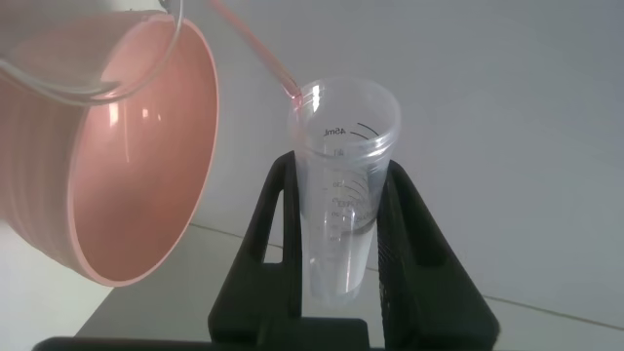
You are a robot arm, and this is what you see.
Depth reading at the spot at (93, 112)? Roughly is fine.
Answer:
approx. 0.19m
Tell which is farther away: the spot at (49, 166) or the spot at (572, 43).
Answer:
the spot at (572, 43)
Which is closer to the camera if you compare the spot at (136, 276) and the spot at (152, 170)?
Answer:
the spot at (136, 276)
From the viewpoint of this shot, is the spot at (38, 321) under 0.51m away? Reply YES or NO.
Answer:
YES
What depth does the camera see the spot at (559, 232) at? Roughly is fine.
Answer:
approx. 0.34m
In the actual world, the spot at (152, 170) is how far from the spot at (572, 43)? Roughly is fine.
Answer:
approx. 0.34m
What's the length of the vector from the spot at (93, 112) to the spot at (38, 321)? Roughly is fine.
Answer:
approx. 0.15m
